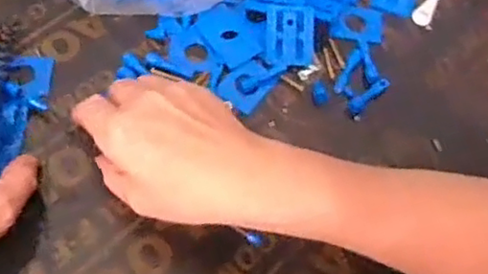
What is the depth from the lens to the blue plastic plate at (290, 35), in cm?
48.6
